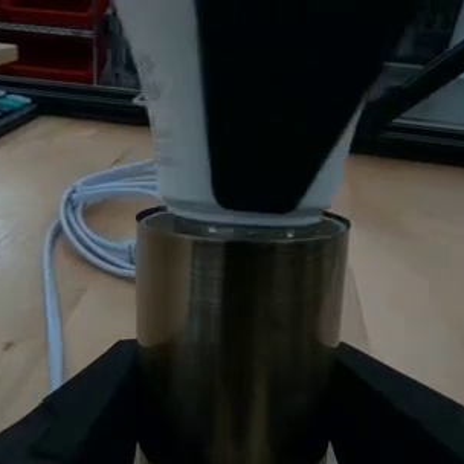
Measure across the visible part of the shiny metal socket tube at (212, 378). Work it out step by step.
True size ≈ 3.3 cm
Endpoints: (141, 377), (328, 382)
Size in pixels = √((328 - 141)² + (382 - 377)²) = 187 px
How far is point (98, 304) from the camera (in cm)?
22.4
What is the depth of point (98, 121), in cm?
50.1
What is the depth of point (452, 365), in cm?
20.5
